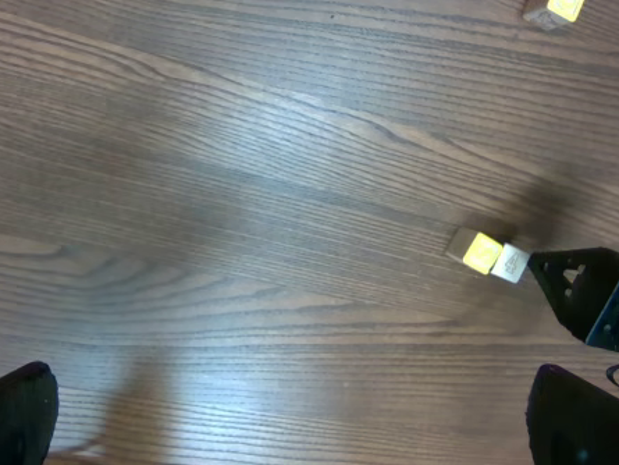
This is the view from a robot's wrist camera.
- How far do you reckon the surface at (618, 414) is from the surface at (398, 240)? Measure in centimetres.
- That's roughly 34.4 centimetres.
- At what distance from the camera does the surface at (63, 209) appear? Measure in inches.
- Its depth is about 13.5 inches.
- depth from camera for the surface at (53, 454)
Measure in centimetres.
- I'd estimate 37.8 centimetres.
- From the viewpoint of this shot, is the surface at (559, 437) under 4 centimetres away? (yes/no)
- no
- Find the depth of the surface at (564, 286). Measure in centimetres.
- It's about 38.7 centimetres away.
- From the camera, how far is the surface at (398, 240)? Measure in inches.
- It's 16.4 inches away.
